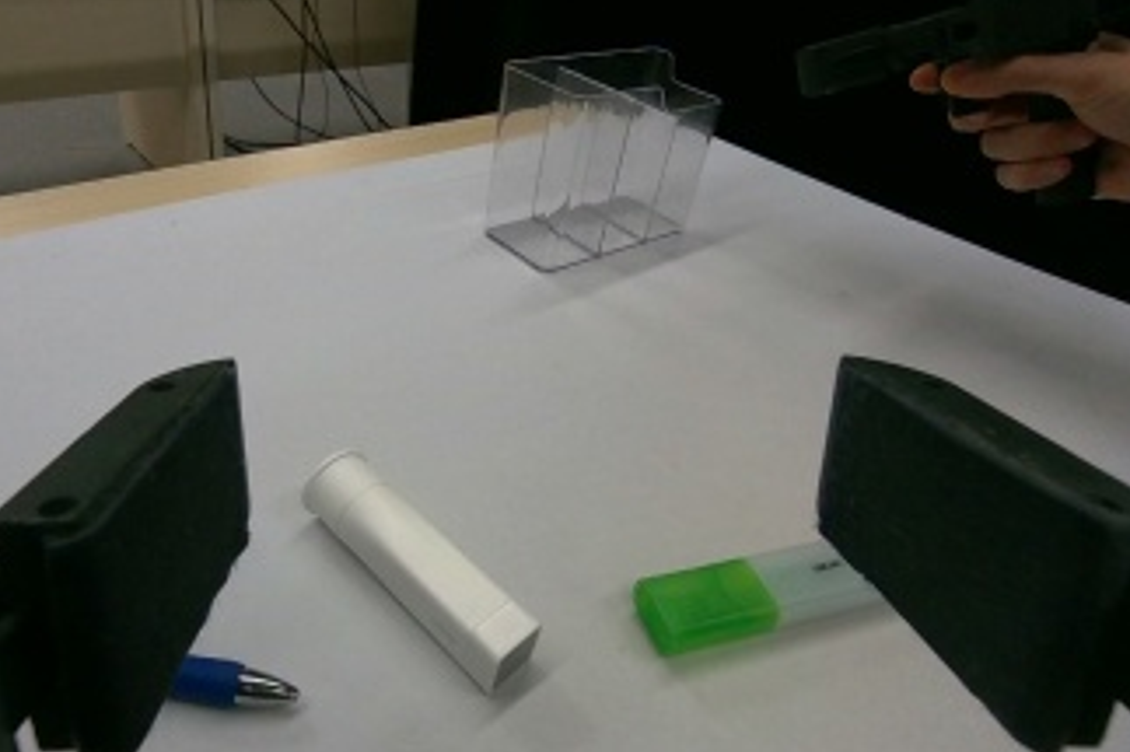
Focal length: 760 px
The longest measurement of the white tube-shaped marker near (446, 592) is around 9 centimeters.
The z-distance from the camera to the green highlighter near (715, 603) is 24 centimeters.
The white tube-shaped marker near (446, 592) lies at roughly 22 centimeters from the camera.
